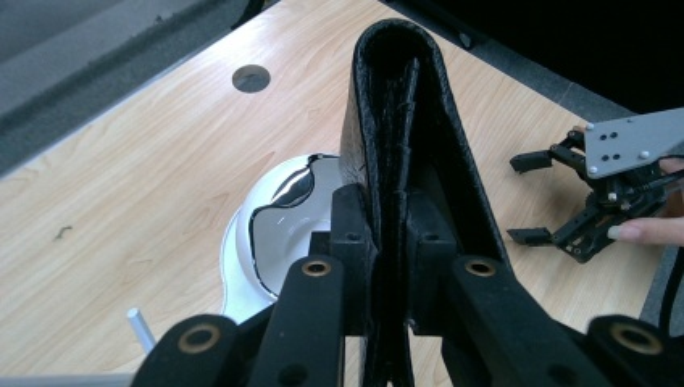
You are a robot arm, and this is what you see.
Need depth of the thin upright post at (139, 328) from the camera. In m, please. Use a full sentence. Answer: Seen from the camera, the thin upright post at (139, 328) lies at a depth of 0.219 meters.
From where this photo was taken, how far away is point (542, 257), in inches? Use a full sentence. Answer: The distance between the lens and point (542, 257) is 14.6 inches.
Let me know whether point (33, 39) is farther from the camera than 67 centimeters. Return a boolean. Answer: true
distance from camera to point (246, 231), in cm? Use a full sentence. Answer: Point (246, 231) appears at a camera distance of 25.3 centimeters.
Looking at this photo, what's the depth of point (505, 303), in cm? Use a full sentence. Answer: In camera coordinates, point (505, 303) has a depth of 6.0 centimeters.
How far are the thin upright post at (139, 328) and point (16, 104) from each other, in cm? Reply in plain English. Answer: Straight-line distance, the thin upright post at (139, 328) to point (16, 104): 130.7 centimeters.
